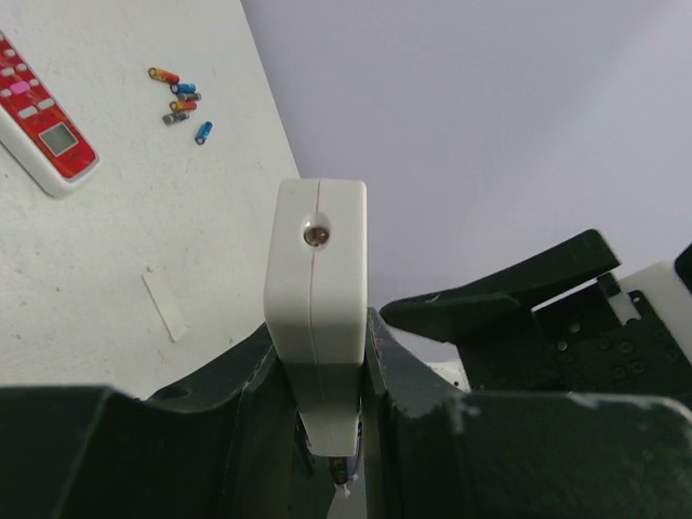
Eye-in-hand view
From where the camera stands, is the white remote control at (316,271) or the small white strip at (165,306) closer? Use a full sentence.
Between the white remote control at (316,271) and the small white strip at (165,306), the one closer to the camera is the white remote control.
